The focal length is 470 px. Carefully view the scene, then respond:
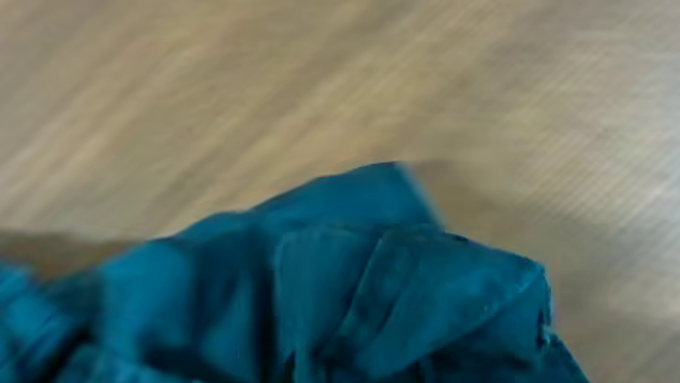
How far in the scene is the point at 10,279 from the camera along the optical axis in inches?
6.72

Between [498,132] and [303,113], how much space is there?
0.06m

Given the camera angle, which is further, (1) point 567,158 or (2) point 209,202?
(2) point 209,202

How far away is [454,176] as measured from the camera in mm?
131

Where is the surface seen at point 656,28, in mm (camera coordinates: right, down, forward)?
(84, -43, 127)

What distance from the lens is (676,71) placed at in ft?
0.40

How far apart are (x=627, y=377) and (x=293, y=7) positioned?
0.16m

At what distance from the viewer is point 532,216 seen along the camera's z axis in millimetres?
119

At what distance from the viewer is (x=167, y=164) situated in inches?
6.82

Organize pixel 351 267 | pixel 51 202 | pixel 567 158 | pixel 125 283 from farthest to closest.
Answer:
pixel 51 202 → pixel 125 283 → pixel 567 158 → pixel 351 267

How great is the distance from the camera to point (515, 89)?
13.5cm

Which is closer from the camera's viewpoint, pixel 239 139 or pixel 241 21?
pixel 239 139

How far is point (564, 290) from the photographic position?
0.11 meters

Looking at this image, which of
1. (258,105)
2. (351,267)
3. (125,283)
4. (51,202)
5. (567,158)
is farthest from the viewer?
(51,202)

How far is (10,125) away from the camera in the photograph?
22.2cm

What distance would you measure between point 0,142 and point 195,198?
0.13 meters

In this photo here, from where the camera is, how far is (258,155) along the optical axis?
0.521ft

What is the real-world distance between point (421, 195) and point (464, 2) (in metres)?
0.07

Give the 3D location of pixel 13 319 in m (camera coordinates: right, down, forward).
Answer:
(-0.115, 0.045, 0.160)

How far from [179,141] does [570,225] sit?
0.440 ft

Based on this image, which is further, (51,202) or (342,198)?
(51,202)

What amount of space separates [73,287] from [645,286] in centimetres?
17.1

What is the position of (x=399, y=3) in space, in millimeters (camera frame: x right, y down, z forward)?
(20, -64, 162)
